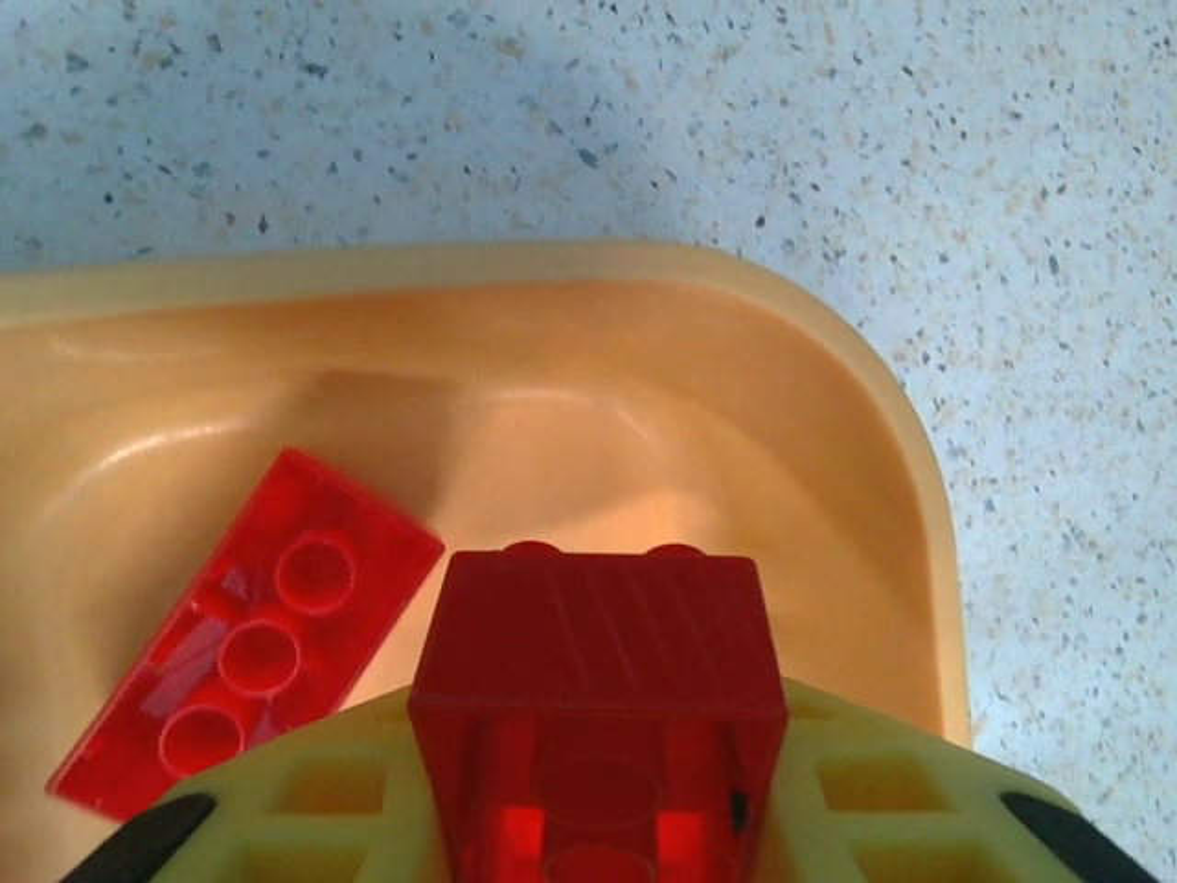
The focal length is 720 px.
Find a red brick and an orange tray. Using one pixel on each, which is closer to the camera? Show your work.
Red brick: at (589, 635), depth: about 6.9 cm
Orange tray: at (881, 442), depth: about 10.8 cm
Comparison: 6.9 < 10.8
Answer: red brick
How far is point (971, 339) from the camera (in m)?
0.192
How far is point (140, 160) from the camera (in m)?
0.132
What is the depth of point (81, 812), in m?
0.131
